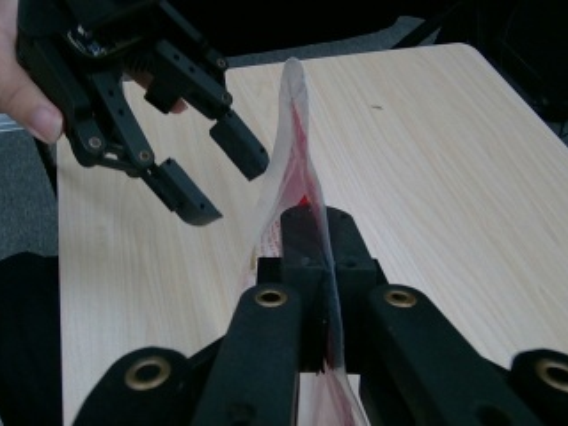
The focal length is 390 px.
> Which of the surface at 412,68 and the surface at 535,242 is at the greater distance from the camera?
a) the surface at 412,68 b) the surface at 535,242
a
> What distance separates the surface at 535,48 from the camera?
a) 16.7 centimeters b) 66.0 centimeters c) 131.4 centimeters d) 33.2 centimeters
c
> how far away is the surface at 441,73 from the camera in this shot
a) 54.6 centimeters b) 31.6 centimeters c) 94.2 centimeters
a
> Which is nearer in depth, the surface at 375,354 or the surface at 52,233?
a) the surface at 52,233 b) the surface at 375,354
b
> For this image, determine the depth of the surface at 364,167.
a) 43.7 centimeters b) 12.2 centimeters c) 23.1 centimeters d) 82.7 centimeters
a
> What's the distance between the surface at 441,73 and the surface at 535,48?
a) 66.2 centimeters b) 106.0 centimeters
b
> Length of the straight line joining the surface at 535,242 and the surface at 364,167?
a) 19.3 centimeters b) 39.7 centimeters
a
